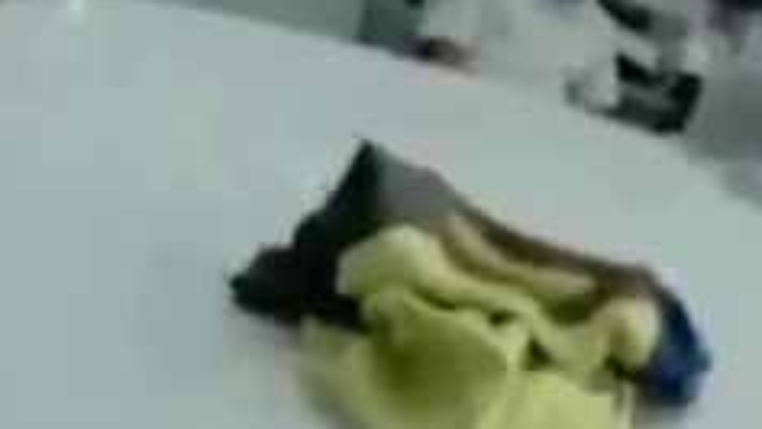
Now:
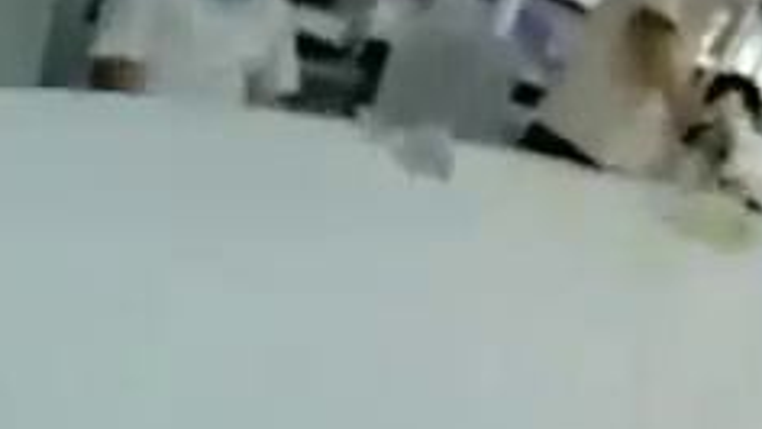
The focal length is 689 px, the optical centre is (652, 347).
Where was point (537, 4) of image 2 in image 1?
out of view
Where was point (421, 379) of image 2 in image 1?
[757, 365]
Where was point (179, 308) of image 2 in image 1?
hidden
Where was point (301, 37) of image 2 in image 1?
[620, 57]
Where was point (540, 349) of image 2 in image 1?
out of view
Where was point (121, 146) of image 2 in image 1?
[474, 118]
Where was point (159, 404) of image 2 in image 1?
hidden
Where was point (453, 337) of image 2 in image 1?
out of view
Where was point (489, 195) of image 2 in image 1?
out of view
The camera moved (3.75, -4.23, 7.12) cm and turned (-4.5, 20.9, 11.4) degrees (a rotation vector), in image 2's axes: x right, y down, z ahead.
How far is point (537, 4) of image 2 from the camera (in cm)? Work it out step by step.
Same point in image 1: out of view, so can't triangulate
Depth by eye ~ 288.5 cm
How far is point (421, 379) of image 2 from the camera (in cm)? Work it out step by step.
Same point in image 1: (757, 365)
Lens distortion: too large to triangulate
Depth by eye ~ 41.1 cm
